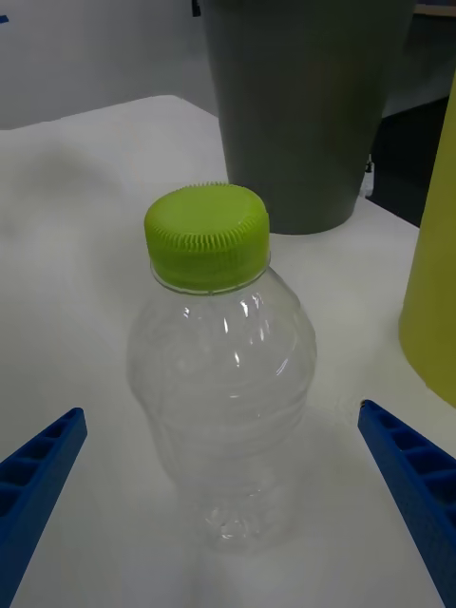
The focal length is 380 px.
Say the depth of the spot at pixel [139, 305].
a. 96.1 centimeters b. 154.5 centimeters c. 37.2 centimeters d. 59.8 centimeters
c
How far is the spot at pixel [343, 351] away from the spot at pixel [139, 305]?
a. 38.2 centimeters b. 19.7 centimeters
b
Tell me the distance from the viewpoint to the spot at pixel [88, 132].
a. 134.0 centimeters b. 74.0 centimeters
b
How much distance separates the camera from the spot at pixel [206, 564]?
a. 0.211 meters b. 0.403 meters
a
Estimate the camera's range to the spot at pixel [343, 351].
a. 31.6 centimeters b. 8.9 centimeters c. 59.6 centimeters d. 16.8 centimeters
a
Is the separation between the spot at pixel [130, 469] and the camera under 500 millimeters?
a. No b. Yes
b
